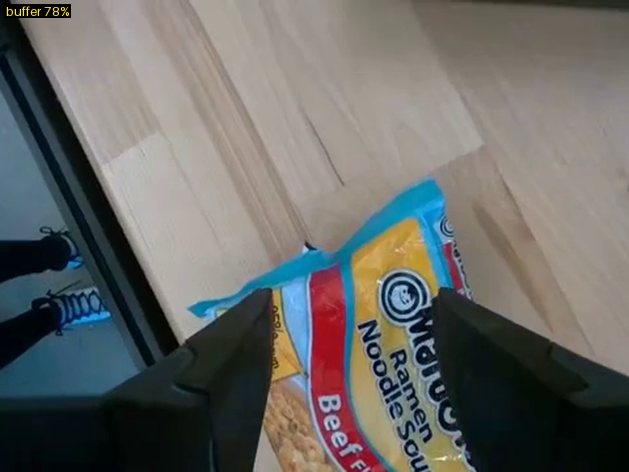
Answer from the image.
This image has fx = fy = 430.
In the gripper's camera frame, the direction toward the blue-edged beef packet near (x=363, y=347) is down.
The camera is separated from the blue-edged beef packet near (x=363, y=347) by 17.0 centimeters.
